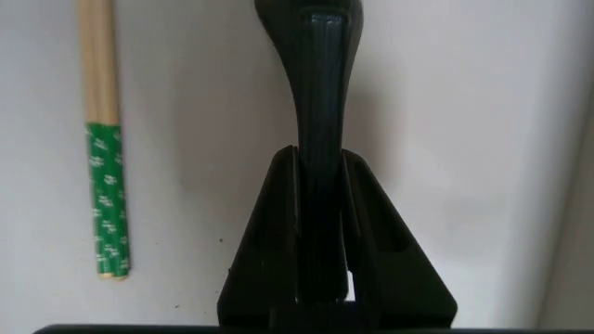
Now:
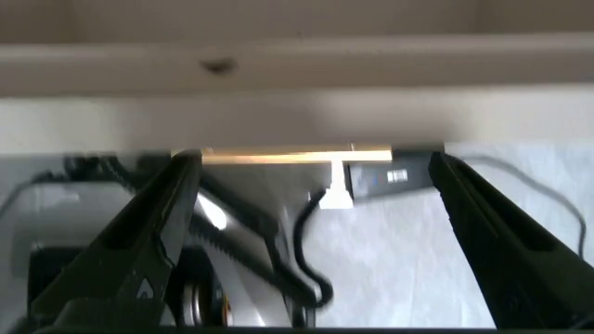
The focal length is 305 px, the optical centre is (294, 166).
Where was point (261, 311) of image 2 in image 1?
out of view
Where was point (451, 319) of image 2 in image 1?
out of view
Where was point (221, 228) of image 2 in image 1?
out of view
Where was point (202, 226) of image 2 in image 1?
out of view
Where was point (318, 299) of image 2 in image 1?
out of view
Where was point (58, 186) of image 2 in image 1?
out of view
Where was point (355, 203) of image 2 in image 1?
out of view
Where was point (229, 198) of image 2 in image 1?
out of view
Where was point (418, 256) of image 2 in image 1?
out of view
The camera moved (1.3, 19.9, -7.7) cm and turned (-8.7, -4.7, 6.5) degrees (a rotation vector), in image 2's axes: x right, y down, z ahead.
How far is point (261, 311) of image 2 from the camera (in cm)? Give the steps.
Same point in image 1: out of view, so can't triangulate
Depth ≈ 50.9 cm
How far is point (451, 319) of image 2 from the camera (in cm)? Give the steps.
Same point in image 1: out of view, so can't triangulate
Depth ≈ 85.5 cm
